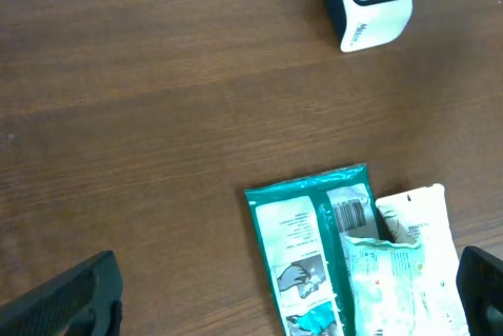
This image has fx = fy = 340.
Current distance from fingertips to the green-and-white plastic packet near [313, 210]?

10.7 inches

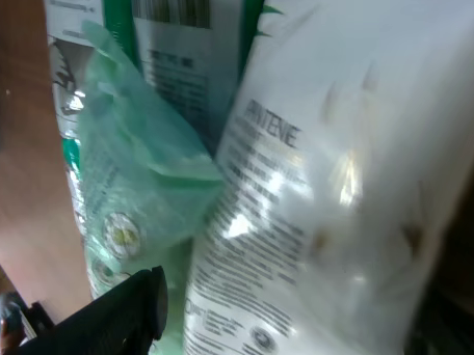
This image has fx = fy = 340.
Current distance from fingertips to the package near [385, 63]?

2.7 inches

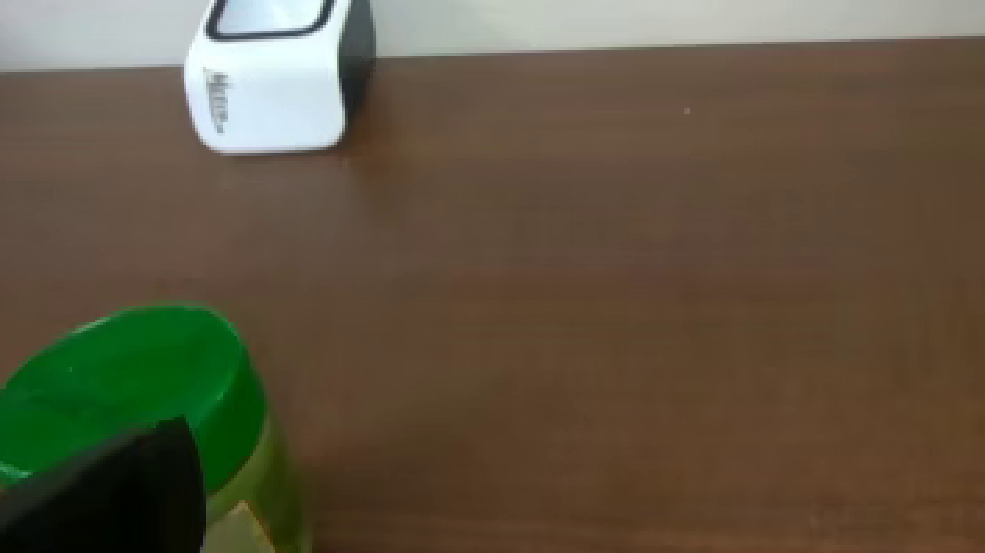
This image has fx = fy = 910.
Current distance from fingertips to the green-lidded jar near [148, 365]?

7.8 inches

